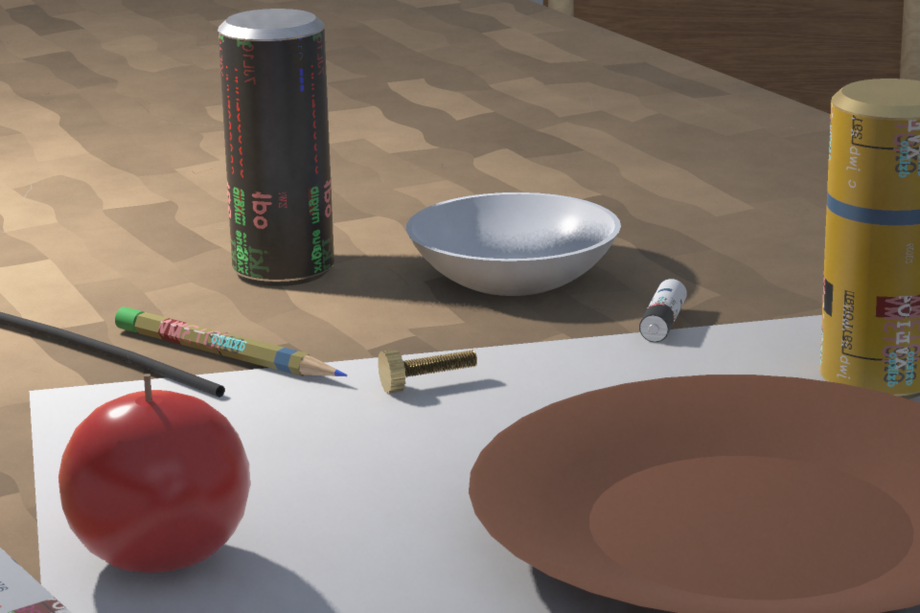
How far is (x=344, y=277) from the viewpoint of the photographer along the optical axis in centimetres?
111.7

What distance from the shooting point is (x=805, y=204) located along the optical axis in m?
1.215

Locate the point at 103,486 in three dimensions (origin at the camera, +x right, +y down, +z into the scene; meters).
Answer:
(-0.128, 0.065, 0.778)

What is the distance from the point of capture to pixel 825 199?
1.223 m

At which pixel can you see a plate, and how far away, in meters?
(715, 494), 0.856 meters

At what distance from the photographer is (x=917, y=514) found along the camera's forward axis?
0.834 metres

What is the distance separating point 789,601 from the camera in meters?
0.771

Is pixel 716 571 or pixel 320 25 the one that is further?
pixel 320 25

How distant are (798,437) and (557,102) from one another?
568 mm

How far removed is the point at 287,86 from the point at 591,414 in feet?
0.873

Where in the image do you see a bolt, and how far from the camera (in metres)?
[402,369], 0.960 metres

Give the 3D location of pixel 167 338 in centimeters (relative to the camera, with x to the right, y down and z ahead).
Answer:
(-13.9, 1.5, 103.1)

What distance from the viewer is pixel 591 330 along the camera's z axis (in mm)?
1039

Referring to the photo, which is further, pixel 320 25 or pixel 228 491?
pixel 320 25

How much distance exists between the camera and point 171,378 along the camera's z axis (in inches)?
38.86

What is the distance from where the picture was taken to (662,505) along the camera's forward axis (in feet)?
2.783

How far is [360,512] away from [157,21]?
0.888 m

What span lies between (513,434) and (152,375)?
0.672 ft

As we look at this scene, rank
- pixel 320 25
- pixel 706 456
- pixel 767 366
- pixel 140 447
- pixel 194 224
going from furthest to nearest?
pixel 194 224
pixel 320 25
pixel 767 366
pixel 706 456
pixel 140 447
